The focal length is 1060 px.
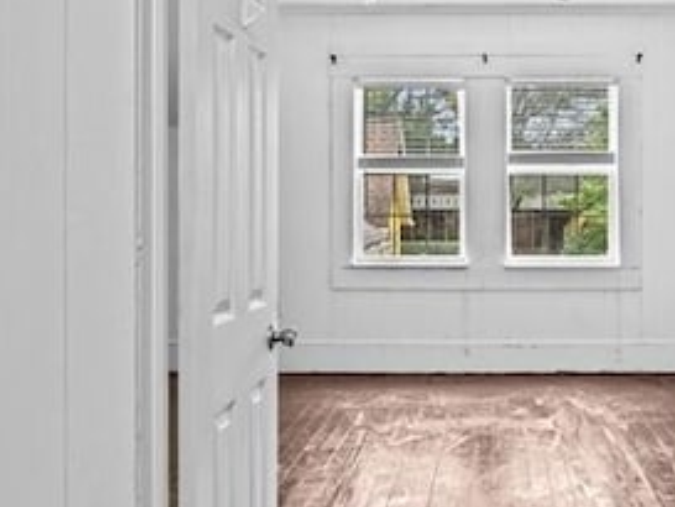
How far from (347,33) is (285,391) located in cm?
271

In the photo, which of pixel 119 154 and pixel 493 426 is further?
pixel 493 426

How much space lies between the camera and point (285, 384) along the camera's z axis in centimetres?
773

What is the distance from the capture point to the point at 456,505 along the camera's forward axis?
4402 millimetres

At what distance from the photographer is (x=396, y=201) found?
8.03 m

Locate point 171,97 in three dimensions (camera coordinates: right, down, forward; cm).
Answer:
(-31, -30, 209)

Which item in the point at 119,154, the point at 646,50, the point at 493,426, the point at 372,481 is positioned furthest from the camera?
the point at 646,50

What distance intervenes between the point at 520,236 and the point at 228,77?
5.76 metres

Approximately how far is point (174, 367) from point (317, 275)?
237 inches

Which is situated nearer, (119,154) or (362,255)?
(119,154)

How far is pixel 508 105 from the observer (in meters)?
7.85

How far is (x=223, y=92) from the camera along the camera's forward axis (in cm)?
235

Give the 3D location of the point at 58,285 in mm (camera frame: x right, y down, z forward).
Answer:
(-500, 58, 2030)

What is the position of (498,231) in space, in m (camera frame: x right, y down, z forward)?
(1.21, -0.17, 7.91)

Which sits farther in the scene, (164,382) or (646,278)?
(646,278)

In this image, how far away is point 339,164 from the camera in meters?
8.05

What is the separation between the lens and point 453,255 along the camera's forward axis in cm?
799

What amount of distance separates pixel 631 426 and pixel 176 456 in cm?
433

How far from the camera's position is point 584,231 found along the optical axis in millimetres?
7841

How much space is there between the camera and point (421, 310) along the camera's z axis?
803cm

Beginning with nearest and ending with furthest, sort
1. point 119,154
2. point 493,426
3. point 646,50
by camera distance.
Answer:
point 119,154, point 493,426, point 646,50

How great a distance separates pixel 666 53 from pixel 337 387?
3.45 meters

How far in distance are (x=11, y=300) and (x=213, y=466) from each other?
54 centimetres
